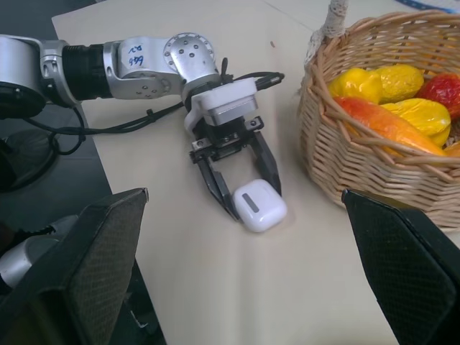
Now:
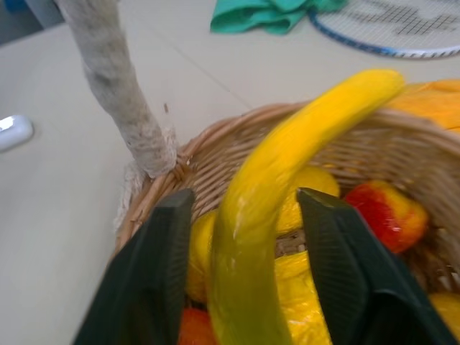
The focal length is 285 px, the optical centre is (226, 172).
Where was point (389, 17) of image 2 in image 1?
out of view
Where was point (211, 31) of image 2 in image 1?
out of view
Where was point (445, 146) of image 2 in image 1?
out of view
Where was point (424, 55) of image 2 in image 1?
out of view
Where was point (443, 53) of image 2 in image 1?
out of view
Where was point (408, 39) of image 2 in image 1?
out of view
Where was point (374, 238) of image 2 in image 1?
on the gripper
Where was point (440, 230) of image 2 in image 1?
out of view
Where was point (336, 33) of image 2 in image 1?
out of view
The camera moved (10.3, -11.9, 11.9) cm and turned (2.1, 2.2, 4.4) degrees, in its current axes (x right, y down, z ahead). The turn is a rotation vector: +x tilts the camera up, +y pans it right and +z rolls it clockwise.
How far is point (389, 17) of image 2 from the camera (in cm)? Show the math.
Same point in image 1: out of view, so can't triangulate
Depth ≈ 41.8 cm
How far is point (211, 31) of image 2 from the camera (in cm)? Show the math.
Same point in image 1: out of view, so can't triangulate
Depth ≈ 45.3 cm
